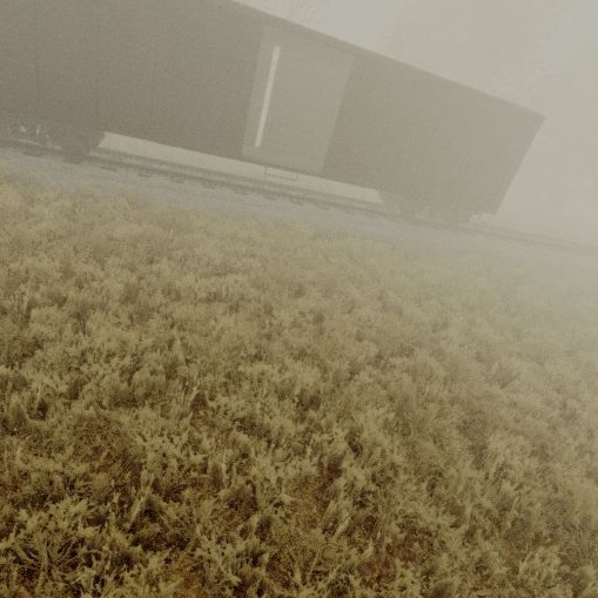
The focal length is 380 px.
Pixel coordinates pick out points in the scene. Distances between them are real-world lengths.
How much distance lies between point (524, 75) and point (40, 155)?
31717mm

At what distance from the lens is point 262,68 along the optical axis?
44.1 feet

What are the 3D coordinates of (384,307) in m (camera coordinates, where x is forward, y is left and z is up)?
(8.84, -1.97, -0.19)

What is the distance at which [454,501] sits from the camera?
4.26 metres

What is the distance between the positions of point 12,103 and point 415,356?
1108cm

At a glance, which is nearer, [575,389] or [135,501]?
[135,501]

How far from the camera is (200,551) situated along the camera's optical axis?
281cm

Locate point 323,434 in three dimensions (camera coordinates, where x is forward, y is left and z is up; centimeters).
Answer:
(468, -30, -168)

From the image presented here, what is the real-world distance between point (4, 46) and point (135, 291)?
7.25m

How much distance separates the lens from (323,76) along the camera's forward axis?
1424cm

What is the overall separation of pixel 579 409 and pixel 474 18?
31459 mm

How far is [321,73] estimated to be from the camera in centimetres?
1415

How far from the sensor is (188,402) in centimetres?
448

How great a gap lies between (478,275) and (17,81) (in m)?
14.4

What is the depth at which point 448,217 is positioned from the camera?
1584cm

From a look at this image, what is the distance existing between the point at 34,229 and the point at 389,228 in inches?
448

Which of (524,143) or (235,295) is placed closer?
(235,295)

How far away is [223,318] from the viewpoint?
5.48m

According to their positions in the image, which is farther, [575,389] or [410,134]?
[410,134]

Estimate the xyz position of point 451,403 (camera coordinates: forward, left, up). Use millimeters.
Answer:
(6291, -2491, -1719)

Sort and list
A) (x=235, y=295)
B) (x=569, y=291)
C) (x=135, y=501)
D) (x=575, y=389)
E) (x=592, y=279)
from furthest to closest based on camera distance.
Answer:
(x=592, y=279) → (x=569, y=291) → (x=575, y=389) → (x=235, y=295) → (x=135, y=501)

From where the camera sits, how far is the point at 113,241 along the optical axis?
7.34 meters

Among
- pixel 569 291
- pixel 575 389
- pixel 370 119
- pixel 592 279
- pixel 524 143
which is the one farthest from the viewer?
pixel 592 279
